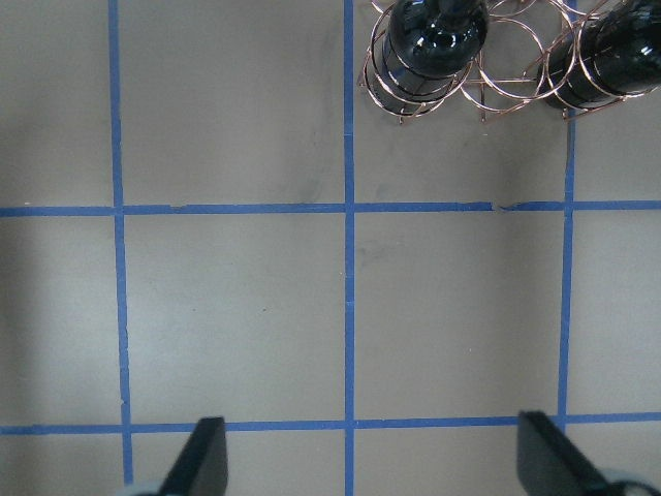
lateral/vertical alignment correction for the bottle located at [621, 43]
Approximately 20.3 centimeters right and 19.2 centimeters up.
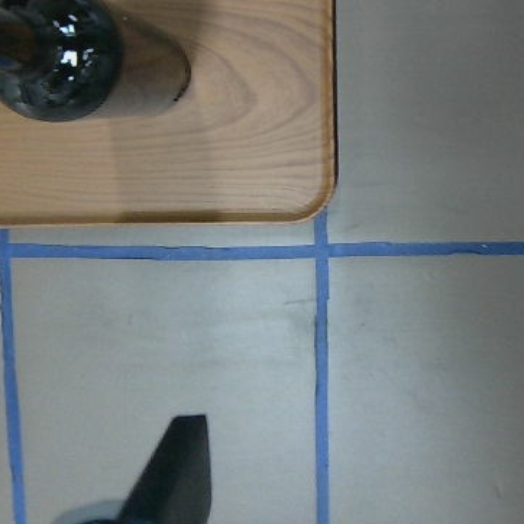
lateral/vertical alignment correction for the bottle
Approximately 14.8 centimeters left and 10.3 centimeters up.
